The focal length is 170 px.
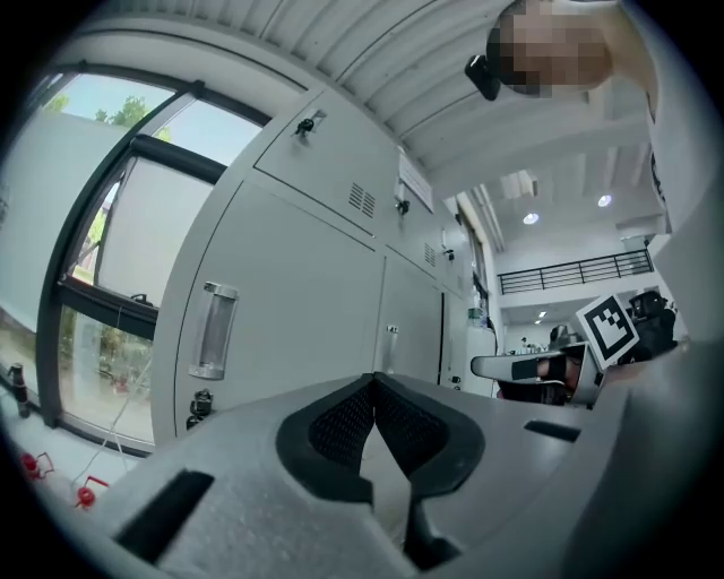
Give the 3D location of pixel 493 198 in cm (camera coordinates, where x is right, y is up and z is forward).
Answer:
(342.5, 244.7, 361.9)

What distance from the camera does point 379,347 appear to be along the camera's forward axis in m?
0.322

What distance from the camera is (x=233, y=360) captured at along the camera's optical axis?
0.540ft

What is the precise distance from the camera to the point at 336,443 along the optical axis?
0.209ft

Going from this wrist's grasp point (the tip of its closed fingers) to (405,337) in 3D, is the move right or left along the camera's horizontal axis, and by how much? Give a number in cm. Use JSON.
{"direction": "right", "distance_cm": 8.4}

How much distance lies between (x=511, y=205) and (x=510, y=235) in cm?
128.9

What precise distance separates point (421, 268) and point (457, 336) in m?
0.339

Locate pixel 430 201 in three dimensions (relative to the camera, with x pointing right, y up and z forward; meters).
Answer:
(0.253, 0.343, 0.600)

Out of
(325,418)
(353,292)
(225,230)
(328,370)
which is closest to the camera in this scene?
(325,418)

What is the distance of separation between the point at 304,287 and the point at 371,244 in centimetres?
17.1

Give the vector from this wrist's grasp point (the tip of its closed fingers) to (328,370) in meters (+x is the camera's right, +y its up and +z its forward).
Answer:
(-0.065, -0.071, 0.136)

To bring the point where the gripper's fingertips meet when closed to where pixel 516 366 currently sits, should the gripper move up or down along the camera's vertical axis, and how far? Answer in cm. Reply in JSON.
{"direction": "down", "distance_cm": 3.0}

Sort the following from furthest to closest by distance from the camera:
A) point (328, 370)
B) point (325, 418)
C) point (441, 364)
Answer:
point (441, 364), point (328, 370), point (325, 418)

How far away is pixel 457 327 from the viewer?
614 millimetres

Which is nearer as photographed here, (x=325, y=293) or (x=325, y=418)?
(x=325, y=418)

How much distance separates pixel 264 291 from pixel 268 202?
128 millimetres

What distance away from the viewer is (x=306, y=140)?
261 mm

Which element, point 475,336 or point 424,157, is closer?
point 475,336

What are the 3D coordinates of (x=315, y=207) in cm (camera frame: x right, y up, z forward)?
(-8.4, 13.8, 26.4)

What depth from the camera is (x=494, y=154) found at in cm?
103.3

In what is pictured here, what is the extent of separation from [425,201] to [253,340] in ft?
2.143

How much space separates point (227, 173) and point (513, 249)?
6.859m

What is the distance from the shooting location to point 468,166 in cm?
124.7

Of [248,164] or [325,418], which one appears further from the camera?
[248,164]

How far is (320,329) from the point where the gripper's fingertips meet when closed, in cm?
15.7

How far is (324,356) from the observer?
0.805ft

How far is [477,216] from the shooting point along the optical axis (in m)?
3.969
